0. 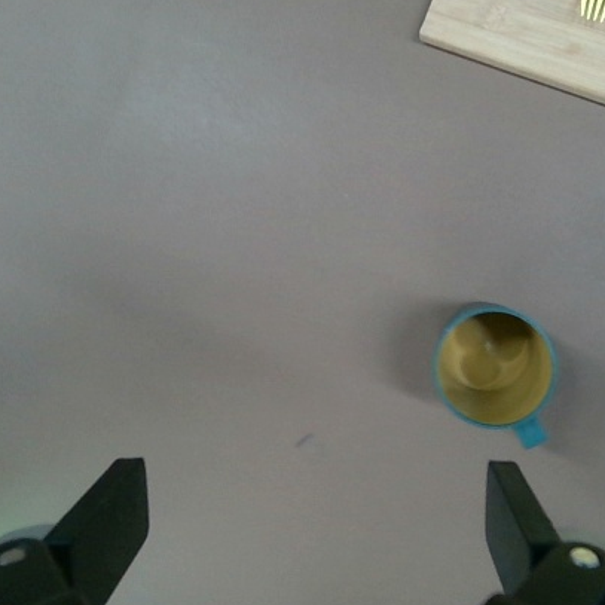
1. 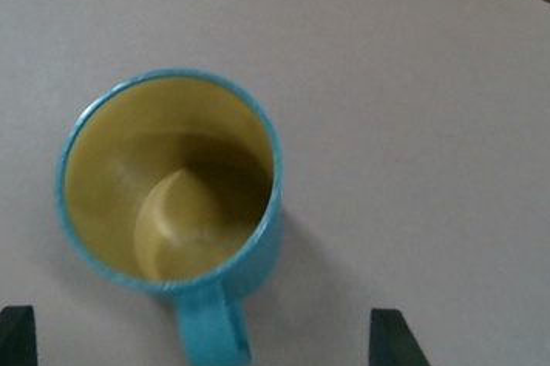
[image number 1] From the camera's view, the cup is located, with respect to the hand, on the left.
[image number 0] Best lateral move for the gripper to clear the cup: left.
